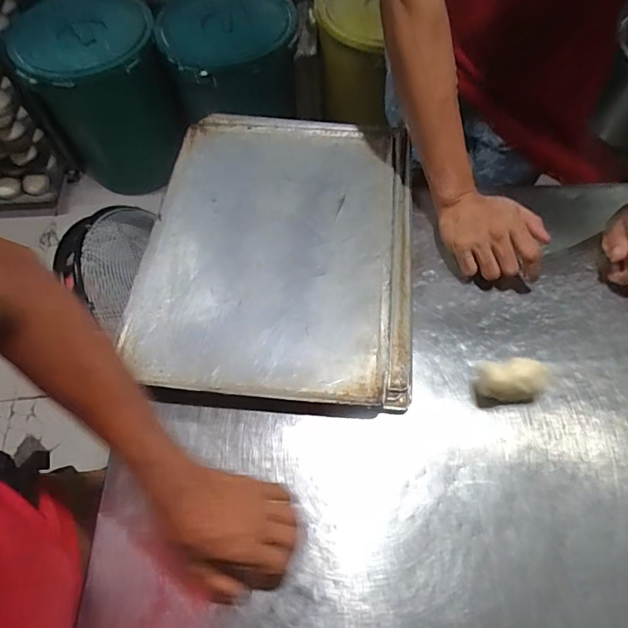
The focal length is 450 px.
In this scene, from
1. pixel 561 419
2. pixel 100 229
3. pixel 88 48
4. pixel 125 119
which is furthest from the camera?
pixel 125 119

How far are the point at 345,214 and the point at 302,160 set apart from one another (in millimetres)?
119

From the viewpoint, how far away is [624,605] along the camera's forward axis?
44.9 cm

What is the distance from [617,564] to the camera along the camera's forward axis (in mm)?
467

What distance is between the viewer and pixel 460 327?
1.956ft

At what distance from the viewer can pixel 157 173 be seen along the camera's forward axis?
5.145ft

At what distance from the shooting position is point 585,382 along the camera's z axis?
0.557m

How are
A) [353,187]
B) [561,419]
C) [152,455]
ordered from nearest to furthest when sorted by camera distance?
[152,455] < [561,419] < [353,187]

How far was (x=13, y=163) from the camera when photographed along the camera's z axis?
56.80 inches

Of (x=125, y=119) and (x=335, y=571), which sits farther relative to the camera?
(x=125, y=119)

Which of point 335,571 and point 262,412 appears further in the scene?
point 262,412

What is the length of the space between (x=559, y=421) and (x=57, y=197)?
5.758 ft

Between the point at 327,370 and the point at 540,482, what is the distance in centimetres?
26.3

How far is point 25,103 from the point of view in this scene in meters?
1.381

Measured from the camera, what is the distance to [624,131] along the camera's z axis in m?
1.373

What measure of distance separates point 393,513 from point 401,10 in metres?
0.565

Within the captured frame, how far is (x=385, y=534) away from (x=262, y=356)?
0.236 meters

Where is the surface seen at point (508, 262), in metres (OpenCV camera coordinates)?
(0.249, -0.066, 0.586)

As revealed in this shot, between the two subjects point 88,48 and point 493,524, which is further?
point 88,48

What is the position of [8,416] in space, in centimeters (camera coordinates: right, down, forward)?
(-88.3, 29.5, 129.0)

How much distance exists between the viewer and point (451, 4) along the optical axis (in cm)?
63.3

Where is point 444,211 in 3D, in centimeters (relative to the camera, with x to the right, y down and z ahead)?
(17.9, -14.1, 62.8)

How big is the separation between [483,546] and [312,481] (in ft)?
0.618
